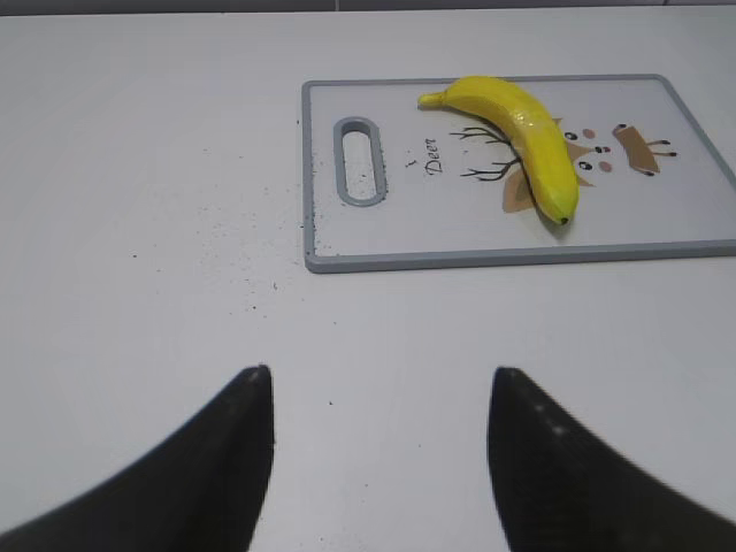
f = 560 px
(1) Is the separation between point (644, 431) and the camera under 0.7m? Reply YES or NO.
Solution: YES
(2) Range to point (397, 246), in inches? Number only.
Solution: 16.6
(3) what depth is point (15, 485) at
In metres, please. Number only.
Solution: 0.316
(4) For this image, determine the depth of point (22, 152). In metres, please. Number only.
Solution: 0.490
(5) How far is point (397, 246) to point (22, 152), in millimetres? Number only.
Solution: 336
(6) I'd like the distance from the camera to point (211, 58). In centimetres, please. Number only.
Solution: 58.2
